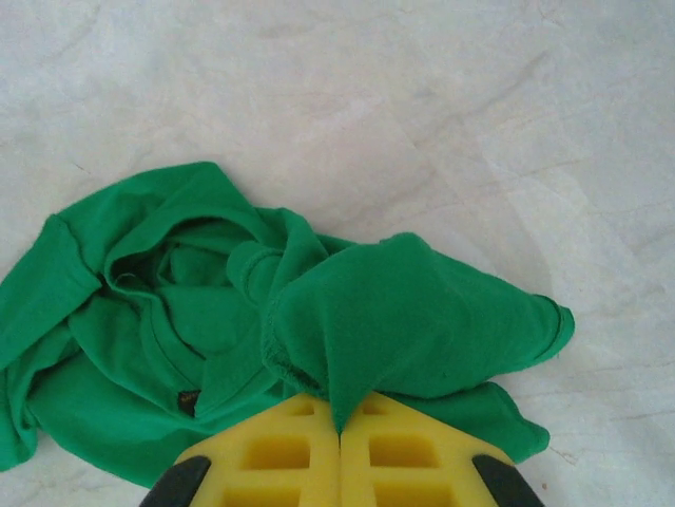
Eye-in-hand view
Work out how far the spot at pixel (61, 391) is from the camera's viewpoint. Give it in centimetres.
25.8 centimetres
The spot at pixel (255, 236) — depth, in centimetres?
25.3 centimetres
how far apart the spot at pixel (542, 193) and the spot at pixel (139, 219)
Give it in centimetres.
25.7 centimetres
